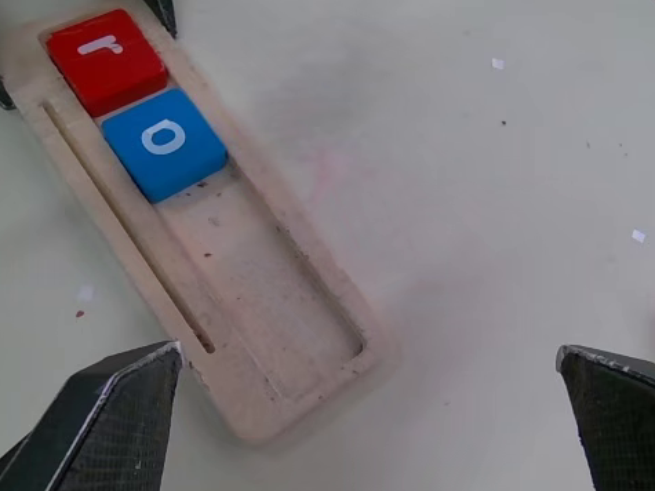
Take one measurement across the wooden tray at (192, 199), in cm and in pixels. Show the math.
True span: about 6.1 cm
Edges: (114, 251), (260, 155)
Span in pixels = sqrt((260 - 114)^2 + (251 - 155)^2) = 175 px
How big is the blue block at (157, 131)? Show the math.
True span: about 3.3 cm
Edges: (139, 104), (192, 183)
Span in pixels = sqrt((192 - 139)^2 + (183 - 104)^2) = 95 px
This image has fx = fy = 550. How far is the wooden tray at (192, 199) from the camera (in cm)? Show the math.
Distance from the camera = focal length * true span / span in pixels = 550 * 6.1 / 175 = 19.2 cm
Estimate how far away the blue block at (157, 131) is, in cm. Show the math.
Distance from the camera = focal length * true span / span in pixels = 550 * 3.3 / 95 = 19.1 cm
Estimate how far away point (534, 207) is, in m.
0.207
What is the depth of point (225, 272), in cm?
18.0
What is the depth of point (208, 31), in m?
0.208
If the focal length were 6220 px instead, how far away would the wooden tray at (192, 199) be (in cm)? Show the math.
Distance from the camera = focal length * true span / span in pixels = 6220 * 6.1 / 175 = 216.8 cm
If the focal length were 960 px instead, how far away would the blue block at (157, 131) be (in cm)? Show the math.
Distance from the camera = focal length * true span / span in pixels = 960 * 3.3 / 95 = 33.3 cm
